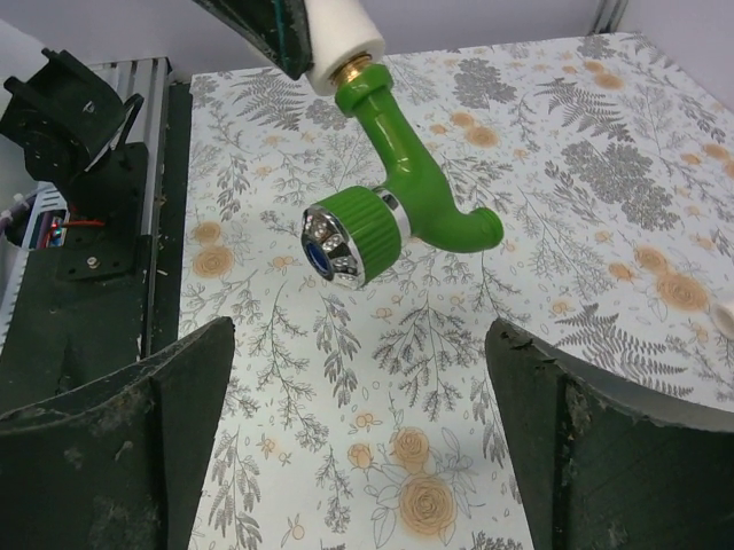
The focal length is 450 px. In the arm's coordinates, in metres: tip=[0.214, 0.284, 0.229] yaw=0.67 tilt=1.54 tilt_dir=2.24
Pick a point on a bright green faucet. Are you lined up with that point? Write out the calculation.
Bright green faucet: pixel (358, 228)
Where the gripper would land if lowered vertically: (351, 485)
Gap right in the image ≈ -0.001 m
Gap up in the image ≈ 0.041 m
Image right, in the arm's axes = (cos(yaw), sin(yaw)) = (cos(0.67), sin(0.67)) = (0.784, 0.621)
Image up, in the arm's axes = (-sin(yaw), cos(yaw)) = (-0.621, 0.784)
Move = gap right · image right + gap up · image up = -0.001 · (0.784, 0.621) + 0.041 · (-0.621, 0.784) = (-0.026, 0.032) m
Target = tip + move = (0.214, 0.284) + (-0.026, 0.032) = (0.188, 0.316) m
Length of the move = √((-0.026)² + 0.032²) = 0.041 m
Lined up (within 0.02 m)? 0.041 ≥ 0.02, so no
